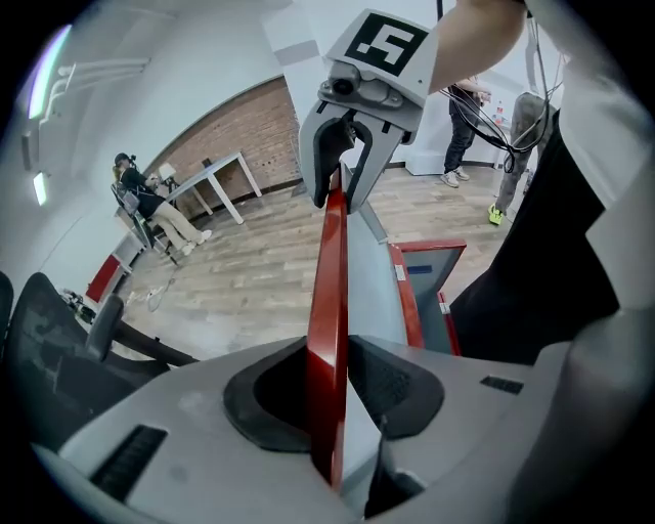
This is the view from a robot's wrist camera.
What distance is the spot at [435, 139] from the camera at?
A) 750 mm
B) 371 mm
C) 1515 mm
C)

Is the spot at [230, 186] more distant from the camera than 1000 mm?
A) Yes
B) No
A)

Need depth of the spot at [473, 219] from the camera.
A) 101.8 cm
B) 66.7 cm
A)

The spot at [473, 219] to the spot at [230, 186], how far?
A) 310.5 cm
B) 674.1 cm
A)

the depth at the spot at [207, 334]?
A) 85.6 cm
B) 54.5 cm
A)

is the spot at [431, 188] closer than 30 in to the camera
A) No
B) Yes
A)

